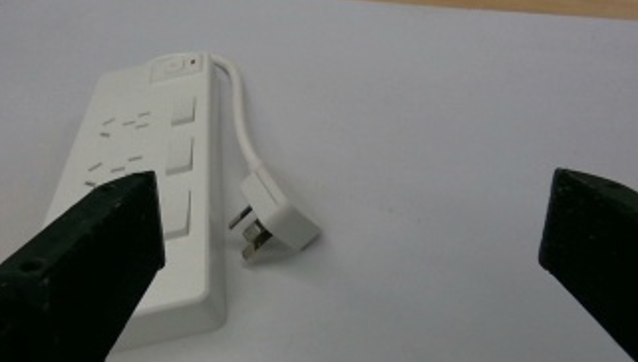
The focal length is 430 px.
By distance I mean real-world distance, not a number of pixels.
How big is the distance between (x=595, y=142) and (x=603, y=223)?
188 mm

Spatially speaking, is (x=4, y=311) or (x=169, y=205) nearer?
(x=4, y=311)

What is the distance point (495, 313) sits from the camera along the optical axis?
0.179 metres

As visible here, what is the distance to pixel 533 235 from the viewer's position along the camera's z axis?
202 mm

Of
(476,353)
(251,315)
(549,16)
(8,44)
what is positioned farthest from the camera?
(8,44)

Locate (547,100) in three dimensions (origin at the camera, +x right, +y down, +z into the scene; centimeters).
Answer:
(14.3, -5.1, 26.9)

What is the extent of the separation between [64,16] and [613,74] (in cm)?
54.6

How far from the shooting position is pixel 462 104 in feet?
0.909

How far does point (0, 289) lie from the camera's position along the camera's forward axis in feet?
0.193

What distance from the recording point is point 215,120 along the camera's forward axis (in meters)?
0.278

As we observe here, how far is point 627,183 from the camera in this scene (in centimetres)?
21.6

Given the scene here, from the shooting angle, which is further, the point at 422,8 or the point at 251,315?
the point at 422,8

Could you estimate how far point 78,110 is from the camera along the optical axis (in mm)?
335

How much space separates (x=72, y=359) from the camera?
65 mm

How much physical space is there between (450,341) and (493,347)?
0.016 metres

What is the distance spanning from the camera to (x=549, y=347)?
16.7 cm

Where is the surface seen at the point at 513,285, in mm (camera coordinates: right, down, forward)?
(83, 44, 187)

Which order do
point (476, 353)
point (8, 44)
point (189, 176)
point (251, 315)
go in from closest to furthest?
point (476, 353), point (251, 315), point (189, 176), point (8, 44)

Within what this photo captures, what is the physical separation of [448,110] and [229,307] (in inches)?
6.98

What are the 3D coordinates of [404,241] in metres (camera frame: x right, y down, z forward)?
(0.041, 0.029, 0.210)

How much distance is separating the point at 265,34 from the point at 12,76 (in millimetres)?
241

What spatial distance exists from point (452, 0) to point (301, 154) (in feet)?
0.911

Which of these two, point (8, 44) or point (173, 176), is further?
point (8, 44)
